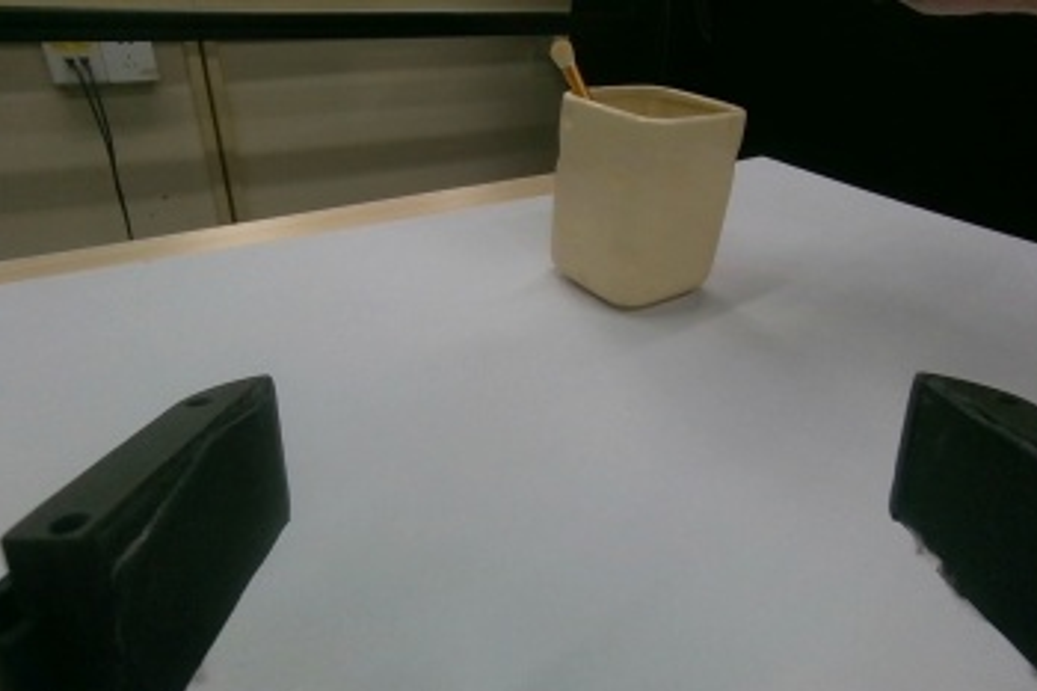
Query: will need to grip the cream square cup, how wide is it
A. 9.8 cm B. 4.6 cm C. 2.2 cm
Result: A. 9.8 cm
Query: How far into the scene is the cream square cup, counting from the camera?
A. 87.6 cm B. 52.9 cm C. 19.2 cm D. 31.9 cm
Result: D. 31.9 cm
